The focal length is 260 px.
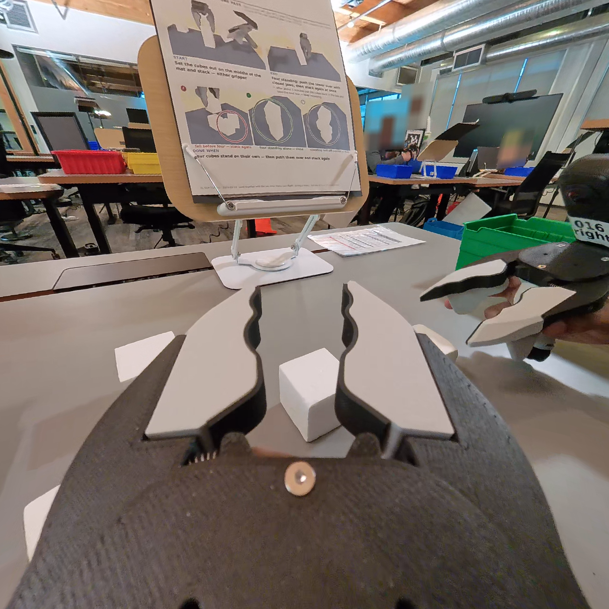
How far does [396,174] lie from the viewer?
2378mm

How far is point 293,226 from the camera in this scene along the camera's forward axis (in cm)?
363.1

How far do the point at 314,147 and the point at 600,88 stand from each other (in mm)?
7938

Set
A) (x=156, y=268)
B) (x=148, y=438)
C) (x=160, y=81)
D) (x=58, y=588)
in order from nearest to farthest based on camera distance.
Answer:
(x=58, y=588) < (x=148, y=438) < (x=160, y=81) < (x=156, y=268)

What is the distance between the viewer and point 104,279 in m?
0.46

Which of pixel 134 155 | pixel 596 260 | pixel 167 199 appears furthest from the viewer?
pixel 167 199

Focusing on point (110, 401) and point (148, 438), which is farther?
point (110, 401)

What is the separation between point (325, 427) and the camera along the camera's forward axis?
0.702 feet

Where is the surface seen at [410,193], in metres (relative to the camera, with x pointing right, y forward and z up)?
(1.007, 2.418, 1.055)

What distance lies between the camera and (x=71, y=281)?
0.45 metres

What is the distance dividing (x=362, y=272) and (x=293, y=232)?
9.842ft

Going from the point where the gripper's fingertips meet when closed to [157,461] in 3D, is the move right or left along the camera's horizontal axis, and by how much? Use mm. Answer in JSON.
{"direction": "left", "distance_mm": 31}

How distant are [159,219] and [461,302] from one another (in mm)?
2111

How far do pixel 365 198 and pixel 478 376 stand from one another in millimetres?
343

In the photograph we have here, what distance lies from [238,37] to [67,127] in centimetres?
229.7

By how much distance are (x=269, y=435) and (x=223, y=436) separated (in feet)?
0.56

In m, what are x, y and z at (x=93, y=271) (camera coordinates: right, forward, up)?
(-0.403, 0.487, 0.063)

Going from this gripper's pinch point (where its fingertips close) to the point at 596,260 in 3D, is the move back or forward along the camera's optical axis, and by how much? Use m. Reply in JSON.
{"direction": "forward", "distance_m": 0.082}

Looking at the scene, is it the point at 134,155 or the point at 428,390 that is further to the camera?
the point at 134,155

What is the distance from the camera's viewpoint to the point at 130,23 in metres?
4.90

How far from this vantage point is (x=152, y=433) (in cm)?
6.2

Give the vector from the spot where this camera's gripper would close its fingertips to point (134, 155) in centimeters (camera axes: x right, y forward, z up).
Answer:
(-94.6, 127.5, 81.7)

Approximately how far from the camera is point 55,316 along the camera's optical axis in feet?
1.17

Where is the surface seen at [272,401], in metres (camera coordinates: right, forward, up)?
(-0.031, 0.248, -0.094)

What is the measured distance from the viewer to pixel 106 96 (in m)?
4.75

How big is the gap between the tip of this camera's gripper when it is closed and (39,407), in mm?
277

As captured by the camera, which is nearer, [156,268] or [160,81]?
[160,81]
